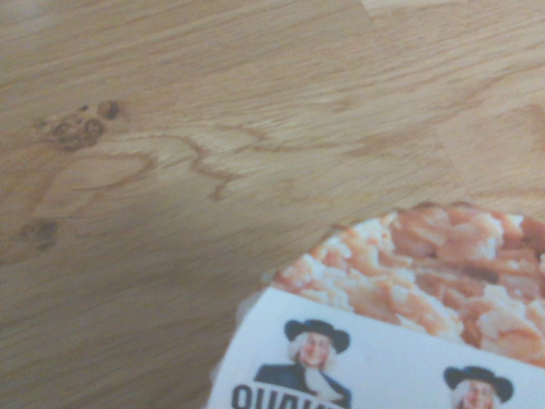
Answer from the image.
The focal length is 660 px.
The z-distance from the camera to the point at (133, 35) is 25.1 cm.
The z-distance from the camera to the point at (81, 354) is 19.7 cm.
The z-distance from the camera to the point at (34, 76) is 24.1 cm.
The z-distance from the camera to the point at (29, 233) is 21.4 cm.
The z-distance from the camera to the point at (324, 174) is 22.6 cm.
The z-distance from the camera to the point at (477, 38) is 25.4 cm.
